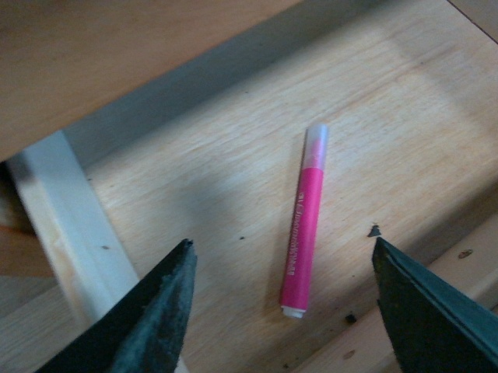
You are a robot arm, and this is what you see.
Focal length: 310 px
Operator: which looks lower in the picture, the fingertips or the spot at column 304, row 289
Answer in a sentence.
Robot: In the picture, the spot at column 304, row 289 appears lower than the fingertips.
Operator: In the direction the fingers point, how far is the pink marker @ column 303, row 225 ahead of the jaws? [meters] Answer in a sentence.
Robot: The remaining forward travel before the fingers are even with the pink marker @ column 303, row 225 is 0.087 meters.
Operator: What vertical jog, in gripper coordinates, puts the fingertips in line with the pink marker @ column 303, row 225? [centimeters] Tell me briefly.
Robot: Shift 5.5 centimeters down.
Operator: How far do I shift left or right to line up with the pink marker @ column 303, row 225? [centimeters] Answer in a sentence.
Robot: Measured sideways from the fingers, the position of the pink marker @ column 303, row 225 is 2.6 centimeters right.
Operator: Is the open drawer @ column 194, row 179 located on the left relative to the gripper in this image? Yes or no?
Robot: Yes.
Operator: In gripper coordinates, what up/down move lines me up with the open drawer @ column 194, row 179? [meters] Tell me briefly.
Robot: It's 0.038 meters down in the gripper's frame.
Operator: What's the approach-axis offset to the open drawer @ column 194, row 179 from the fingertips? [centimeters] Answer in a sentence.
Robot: The remaining forward travel before the fingers are even with the open drawer @ column 194, row 179 is 12.0 centimeters.
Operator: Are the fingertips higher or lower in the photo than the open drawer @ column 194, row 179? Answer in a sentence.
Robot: The fingertips are lower in the photo.
